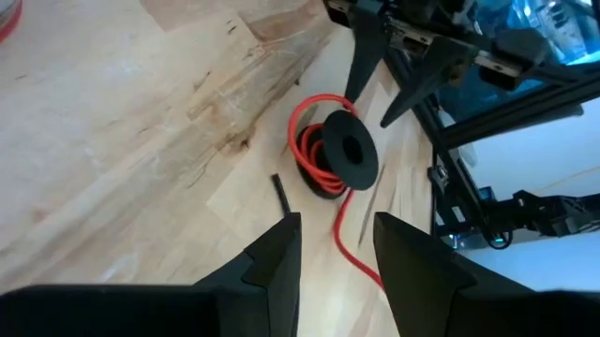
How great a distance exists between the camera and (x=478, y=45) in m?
0.23

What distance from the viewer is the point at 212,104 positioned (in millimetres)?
196

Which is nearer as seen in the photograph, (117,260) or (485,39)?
(117,260)

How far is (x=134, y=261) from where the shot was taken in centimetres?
13.4

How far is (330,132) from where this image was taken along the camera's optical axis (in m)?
0.23

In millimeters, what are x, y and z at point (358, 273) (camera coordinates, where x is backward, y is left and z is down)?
(-260, -48, 88)

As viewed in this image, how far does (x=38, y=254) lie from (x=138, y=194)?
0.04m

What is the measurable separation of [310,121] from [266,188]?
3.85 inches

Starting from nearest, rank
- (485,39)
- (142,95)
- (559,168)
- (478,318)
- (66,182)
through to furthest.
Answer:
(478,318) < (66,182) < (142,95) < (485,39) < (559,168)

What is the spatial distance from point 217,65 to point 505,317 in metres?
0.21

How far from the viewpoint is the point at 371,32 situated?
0.808 feet

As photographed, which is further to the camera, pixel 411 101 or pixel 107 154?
pixel 411 101

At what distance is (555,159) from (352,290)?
2.99 m

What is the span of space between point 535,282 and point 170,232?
3.23 m

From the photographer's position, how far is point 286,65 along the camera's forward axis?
27.8 centimetres

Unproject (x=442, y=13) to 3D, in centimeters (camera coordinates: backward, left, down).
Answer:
(-23.0, -10.6, -12.1)

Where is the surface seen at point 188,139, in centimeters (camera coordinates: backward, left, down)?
(-17.5, 6.6, -1.9)

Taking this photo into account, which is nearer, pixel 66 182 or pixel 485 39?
pixel 66 182

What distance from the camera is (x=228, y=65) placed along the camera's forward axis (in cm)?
22.0

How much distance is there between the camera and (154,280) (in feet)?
0.45

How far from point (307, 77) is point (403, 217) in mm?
202

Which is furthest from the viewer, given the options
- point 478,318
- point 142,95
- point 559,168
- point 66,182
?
point 559,168

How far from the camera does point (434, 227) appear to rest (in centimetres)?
44.7
